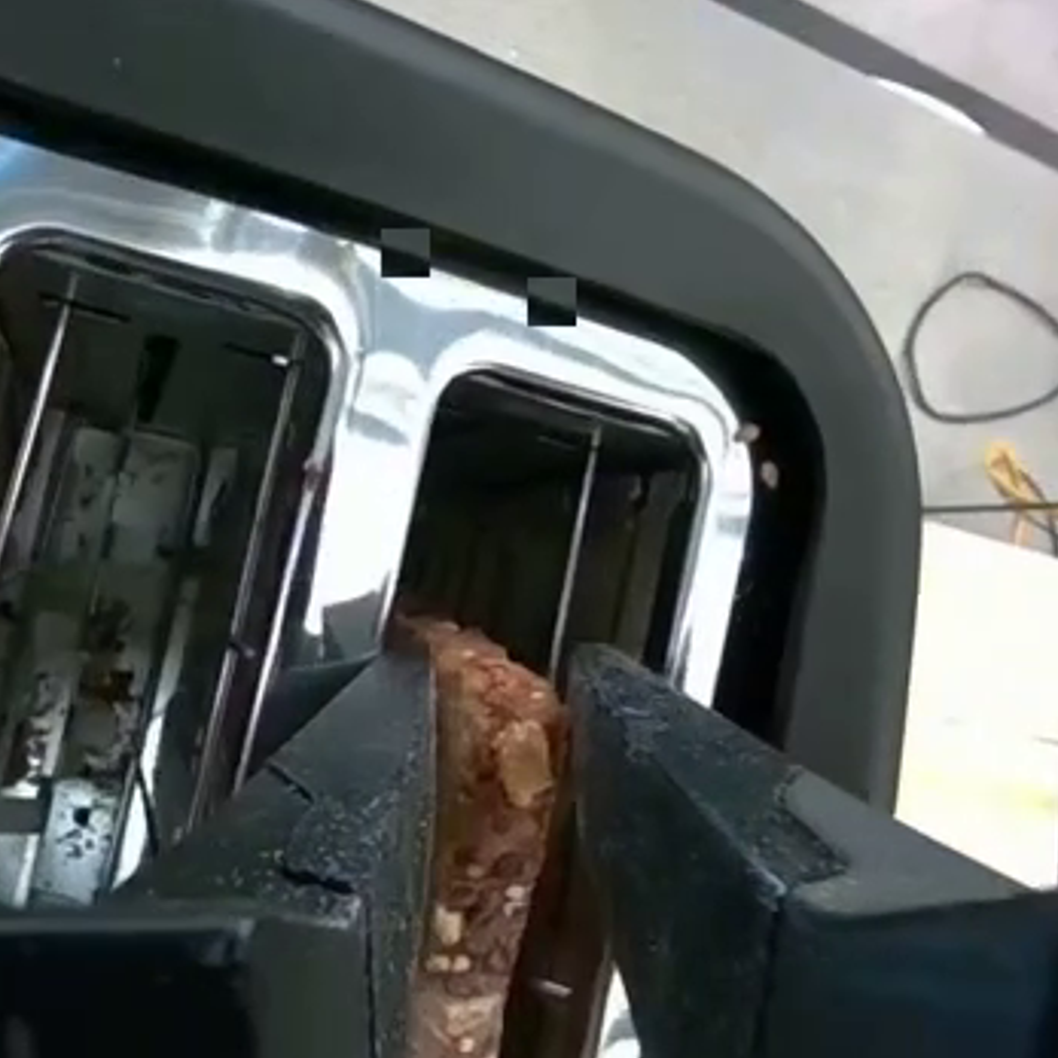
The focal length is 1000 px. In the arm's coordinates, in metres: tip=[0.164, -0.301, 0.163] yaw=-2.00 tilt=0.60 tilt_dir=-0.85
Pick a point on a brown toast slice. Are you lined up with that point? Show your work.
Brown toast slice: pixel (480, 748)
Spot straight below the gripper: (515, 700)
Error right in the picture ≈ -0.004 m
Error up in the picture ≈ -0.005 m
Picture right, in the arm's axes = (cos(yaw), sin(yaw)) = (cos(-2.00), sin(-2.00)) = (-0.416, -0.909)
Picture up, in the arm's axes = (-sin(yaw), cos(yaw)) = (0.909, -0.416)
Move = error right × picture right + error up × picture up = -0.004 × (-0.416, -0.909) + (-0.005) × (0.909, -0.416) = (-0.003, 0.006) m
New position = tip + move = (0.164, -0.301) + (-0.003, 0.006) = (0.161, -0.295) m
Distance to move = √((-0.003)² + 0.006²) = 0.007 m
Lined up (within 0.02 m)? 0.007 < 0.02, so yes
